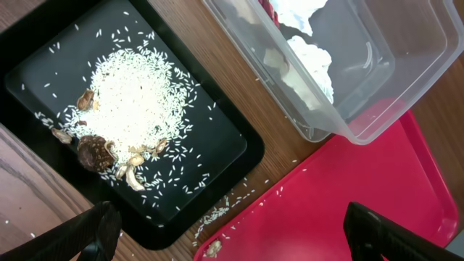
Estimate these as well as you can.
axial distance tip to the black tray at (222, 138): 20.8 cm
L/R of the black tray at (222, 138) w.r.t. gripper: left
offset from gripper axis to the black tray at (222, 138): left: 1.2 cm and down: 7.6 cm
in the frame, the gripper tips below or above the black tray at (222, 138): below
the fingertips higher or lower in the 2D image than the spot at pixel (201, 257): higher
